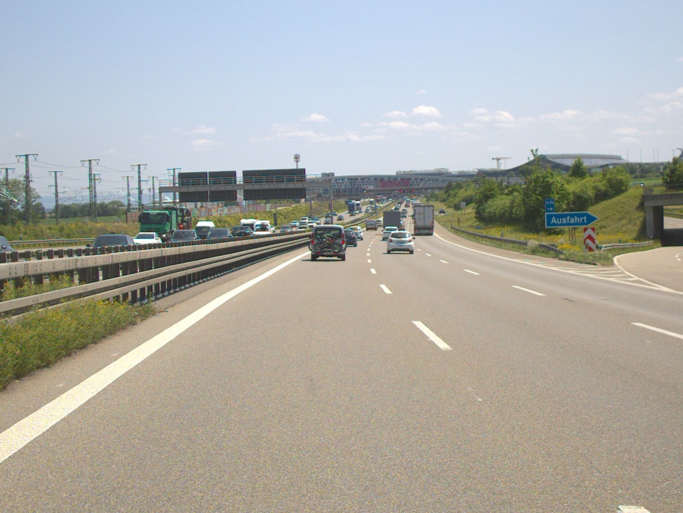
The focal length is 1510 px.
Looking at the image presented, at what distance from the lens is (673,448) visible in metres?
10.9

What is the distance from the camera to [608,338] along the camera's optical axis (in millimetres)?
22460

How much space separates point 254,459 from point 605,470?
2329 mm

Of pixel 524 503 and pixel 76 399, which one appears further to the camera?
pixel 76 399

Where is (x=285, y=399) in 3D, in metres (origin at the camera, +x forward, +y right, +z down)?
(13.91, -0.52, 1.31)

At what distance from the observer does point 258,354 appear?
18.8 m

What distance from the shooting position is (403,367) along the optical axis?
17294mm

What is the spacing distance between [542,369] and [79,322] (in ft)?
18.3

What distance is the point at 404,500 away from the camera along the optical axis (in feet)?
28.1

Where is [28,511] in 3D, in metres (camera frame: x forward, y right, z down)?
(8.20, -1.71, 1.38)

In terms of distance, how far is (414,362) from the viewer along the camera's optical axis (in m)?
18.0

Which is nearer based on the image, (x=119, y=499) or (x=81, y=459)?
(x=119, y=499)

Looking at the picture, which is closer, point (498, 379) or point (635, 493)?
point (635, 493)

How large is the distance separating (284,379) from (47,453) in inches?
220

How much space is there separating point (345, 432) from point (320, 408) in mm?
1607

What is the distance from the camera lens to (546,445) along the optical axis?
11.1m

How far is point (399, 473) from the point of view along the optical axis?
9.64 m

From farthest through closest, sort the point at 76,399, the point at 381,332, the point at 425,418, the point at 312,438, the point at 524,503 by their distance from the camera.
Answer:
the point at 381,332 → the point at 76,399 → the point at 425,418 → the point at 312,438 → the point at 524,503

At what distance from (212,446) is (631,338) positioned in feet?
41.5

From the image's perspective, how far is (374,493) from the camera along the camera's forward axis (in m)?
8.99

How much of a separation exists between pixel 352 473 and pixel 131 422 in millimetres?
2989

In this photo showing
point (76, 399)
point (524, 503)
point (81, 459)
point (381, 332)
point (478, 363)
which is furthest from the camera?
point (381, 332)

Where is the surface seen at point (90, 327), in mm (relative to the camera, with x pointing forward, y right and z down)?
(19106, -3187, 898)
